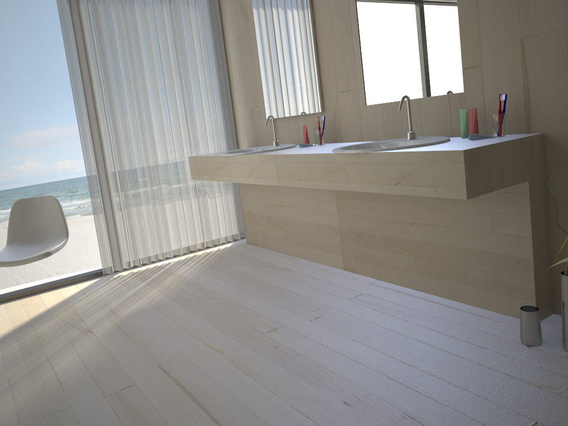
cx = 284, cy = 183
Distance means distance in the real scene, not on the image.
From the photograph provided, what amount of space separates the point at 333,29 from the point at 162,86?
1408mm

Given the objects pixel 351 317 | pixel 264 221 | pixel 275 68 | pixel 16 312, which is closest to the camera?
pixel 351 317

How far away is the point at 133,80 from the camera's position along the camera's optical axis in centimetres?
355

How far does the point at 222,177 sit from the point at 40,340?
1422 mm

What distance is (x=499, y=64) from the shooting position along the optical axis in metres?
2.11

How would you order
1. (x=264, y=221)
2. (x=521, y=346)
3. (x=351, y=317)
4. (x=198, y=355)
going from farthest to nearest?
(x=264, y=221) → (x=351, y=317) → (x=198, y=355) → (x=521, y=346)

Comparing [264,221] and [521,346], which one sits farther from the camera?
[264,221]

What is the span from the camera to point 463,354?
1852 mm

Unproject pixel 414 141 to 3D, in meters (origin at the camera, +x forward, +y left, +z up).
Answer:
(2.33, -0.62, 0.20)

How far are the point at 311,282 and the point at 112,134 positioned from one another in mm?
1788

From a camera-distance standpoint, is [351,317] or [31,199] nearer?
[351,317]

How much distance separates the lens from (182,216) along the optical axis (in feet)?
12.4

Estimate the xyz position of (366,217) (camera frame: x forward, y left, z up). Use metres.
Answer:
(2.77, -0.47, -0.19)

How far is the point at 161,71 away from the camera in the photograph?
3634 millimetres

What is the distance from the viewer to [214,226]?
395cm

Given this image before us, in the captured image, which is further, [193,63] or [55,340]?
[193,63]

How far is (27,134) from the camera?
12.3 meters

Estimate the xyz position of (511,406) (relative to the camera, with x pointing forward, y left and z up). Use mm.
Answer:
(1512, -700, -686)

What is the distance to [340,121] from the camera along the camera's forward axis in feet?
9.92

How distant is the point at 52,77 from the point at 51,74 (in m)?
0.07

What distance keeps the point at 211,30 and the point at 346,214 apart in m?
1.91

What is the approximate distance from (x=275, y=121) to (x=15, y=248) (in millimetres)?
1884

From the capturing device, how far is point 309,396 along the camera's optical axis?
1700mm
